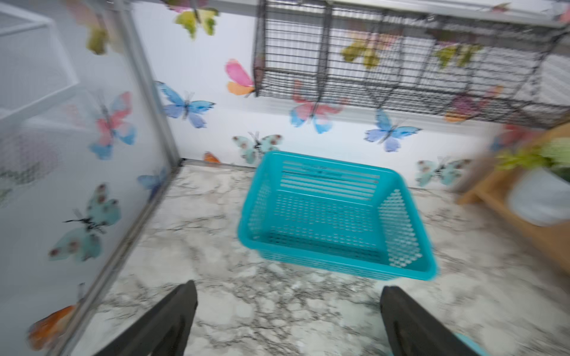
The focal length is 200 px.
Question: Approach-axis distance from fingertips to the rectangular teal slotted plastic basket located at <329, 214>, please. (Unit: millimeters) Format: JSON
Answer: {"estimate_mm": 363}

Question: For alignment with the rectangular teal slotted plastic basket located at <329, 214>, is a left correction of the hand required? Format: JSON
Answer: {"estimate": false}

